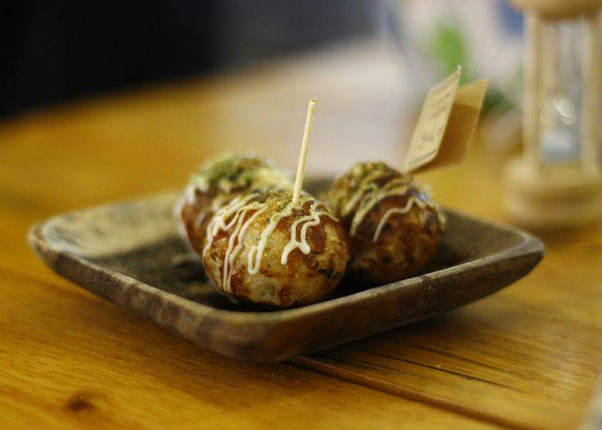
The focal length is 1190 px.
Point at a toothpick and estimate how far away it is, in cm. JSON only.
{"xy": [304, 152], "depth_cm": 35.8}
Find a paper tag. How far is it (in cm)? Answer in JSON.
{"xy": [445, 124], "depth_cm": 36.5}
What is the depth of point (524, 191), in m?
0.478
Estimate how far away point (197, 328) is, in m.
0.321
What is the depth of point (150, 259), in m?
0.422
